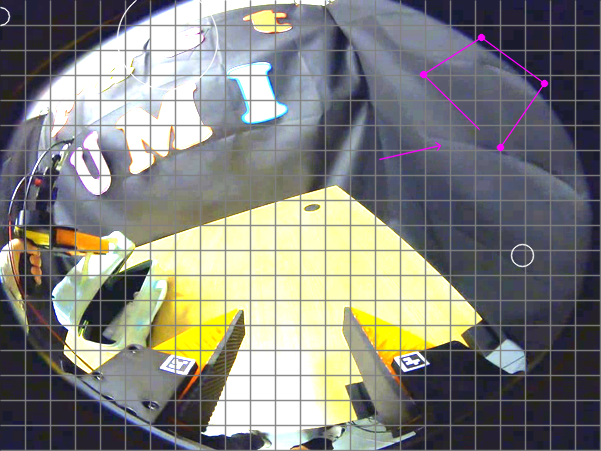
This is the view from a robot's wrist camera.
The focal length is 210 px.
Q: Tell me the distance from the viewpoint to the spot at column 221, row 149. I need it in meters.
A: 0.642 meters
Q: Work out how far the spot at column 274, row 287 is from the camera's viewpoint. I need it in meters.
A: 0.388 meters
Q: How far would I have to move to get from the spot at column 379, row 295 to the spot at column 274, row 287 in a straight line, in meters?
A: 0.208 meters
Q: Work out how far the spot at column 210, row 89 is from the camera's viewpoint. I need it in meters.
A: 0.505 meters
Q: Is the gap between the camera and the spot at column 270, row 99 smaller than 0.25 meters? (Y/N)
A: N
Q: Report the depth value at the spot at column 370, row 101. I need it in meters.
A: 0.658 meters
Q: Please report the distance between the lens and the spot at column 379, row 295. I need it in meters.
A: 0.310 meters
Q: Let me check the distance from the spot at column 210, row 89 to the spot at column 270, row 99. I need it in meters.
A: 0.239 meters
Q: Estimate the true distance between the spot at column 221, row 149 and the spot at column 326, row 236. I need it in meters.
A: 0.515 meters
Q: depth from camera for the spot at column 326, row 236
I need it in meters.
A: 0.511 meters
